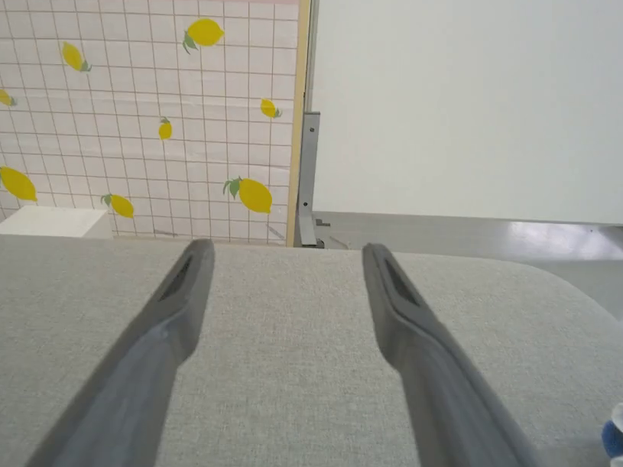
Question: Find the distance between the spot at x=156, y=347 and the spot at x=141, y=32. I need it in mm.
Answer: 826 millimeters

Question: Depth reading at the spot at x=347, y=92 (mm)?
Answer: 950 millimeters

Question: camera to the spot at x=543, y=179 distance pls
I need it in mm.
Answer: 1092 millimeters

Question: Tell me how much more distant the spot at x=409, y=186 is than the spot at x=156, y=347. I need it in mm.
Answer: 1014 millimeters

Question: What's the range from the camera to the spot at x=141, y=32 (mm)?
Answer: 709 millimeters

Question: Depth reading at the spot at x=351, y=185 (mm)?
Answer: 1078 millimeters

